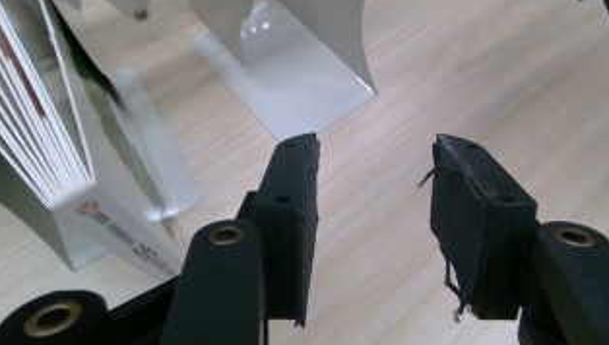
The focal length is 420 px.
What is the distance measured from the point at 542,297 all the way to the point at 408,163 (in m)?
0.223

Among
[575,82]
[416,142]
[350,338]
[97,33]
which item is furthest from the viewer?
[97,33]

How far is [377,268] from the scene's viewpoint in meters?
0.255

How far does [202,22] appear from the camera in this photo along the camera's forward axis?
33.1 centimetres

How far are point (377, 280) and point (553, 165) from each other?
0.152 meters

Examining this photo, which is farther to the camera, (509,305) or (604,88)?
(604,88)

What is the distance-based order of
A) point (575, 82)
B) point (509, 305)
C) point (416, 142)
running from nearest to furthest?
point (509, 305) → point (416, 142) → point (575, 82)

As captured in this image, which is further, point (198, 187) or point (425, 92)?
point (425, 92)

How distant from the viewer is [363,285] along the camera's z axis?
251 millimetres

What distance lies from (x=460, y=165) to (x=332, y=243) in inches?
7.13

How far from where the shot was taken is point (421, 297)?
246 millimetres

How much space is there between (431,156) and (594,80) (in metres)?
0.160

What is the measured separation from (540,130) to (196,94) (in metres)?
0.257

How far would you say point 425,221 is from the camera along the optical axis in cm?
26.7

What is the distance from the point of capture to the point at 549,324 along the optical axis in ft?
0.218

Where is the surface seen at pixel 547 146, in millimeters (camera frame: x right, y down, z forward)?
(177, -19, 289)

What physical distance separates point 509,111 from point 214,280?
0.986 ft

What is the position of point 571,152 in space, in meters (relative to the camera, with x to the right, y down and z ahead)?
(0.192, -0.014, 0.286)

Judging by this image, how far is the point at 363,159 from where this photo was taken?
0.290 metres

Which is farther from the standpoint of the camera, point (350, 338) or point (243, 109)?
point (243, 109)

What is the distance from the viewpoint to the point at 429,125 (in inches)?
11.85

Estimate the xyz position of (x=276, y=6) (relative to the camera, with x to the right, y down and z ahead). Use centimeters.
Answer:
(-2.4, -14.5, 36.3)

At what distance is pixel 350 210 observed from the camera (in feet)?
0.896
